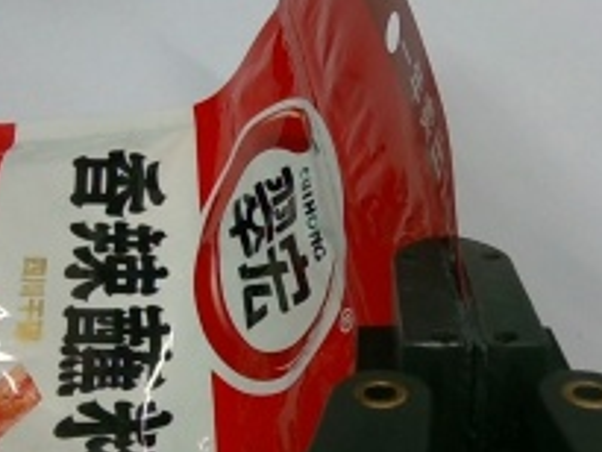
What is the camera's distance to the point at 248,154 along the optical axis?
20.0cm

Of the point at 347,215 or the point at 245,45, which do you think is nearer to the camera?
the point at 347,215

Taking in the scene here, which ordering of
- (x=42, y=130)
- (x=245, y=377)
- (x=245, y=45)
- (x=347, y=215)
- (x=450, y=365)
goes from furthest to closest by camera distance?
(x=245, y=45)
(x=42, y=130)
(x=245, y=377)
(x=347, y=215)
(x=450, y=365)

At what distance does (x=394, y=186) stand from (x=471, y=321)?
0.048 meters

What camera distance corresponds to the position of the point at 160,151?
22.8 cm

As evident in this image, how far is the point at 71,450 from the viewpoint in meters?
0.164

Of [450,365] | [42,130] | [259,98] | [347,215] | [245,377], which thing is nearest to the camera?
[450,365]

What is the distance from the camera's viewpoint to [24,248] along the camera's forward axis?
19.4cm

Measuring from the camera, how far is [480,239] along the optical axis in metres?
0.210

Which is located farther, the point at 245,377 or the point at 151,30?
the point at 151,30

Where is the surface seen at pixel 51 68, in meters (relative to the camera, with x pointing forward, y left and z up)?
(0.250, 0.090, 0.057)

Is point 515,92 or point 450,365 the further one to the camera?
point 515,92

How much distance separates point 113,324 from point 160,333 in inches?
0.50

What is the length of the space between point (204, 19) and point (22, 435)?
0.569 feet

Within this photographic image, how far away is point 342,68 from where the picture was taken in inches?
5.92

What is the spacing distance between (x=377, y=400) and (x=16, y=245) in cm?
15.2

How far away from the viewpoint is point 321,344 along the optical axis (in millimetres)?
161

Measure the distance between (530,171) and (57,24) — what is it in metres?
0.190

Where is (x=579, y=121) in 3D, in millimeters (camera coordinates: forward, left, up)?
(241, -110, 42)

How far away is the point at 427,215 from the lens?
11.4 cm

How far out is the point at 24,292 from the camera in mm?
186

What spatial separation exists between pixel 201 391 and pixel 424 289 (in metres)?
0.100

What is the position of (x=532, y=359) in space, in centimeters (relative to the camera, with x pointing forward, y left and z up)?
(7.5, -2.9, -1.6)
